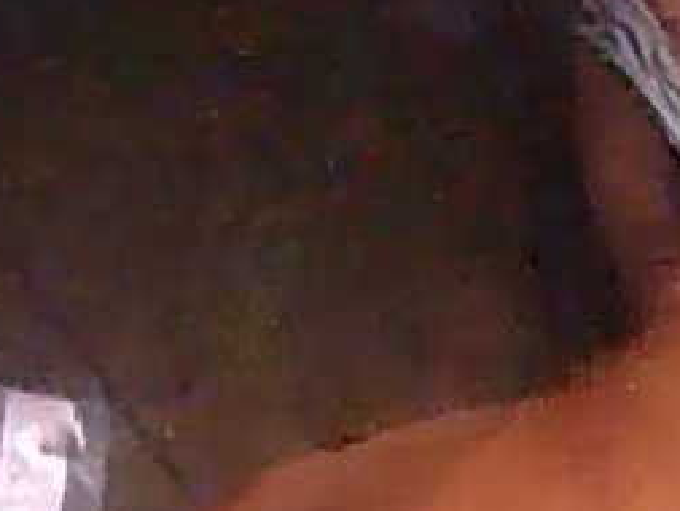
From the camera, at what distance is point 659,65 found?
0.397m

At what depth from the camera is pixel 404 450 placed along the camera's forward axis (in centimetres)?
26.6

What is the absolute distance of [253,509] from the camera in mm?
278

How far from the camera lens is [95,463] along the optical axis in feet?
1.340

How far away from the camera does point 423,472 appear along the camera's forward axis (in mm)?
262

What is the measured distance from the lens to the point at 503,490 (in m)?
0.258
